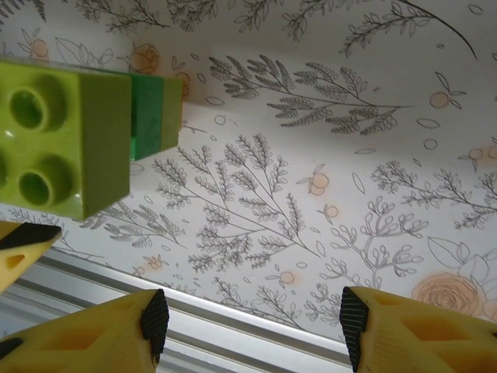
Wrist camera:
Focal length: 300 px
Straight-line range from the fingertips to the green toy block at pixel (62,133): 8 centimetres.
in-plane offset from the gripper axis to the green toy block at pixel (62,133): Left: 6 centimetres; up: 5 centimetres.
